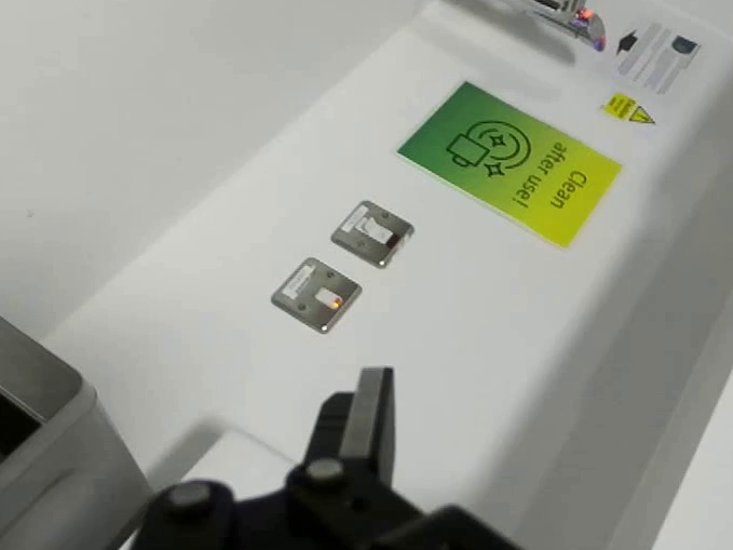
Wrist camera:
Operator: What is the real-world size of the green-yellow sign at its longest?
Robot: About 289 millimetres.
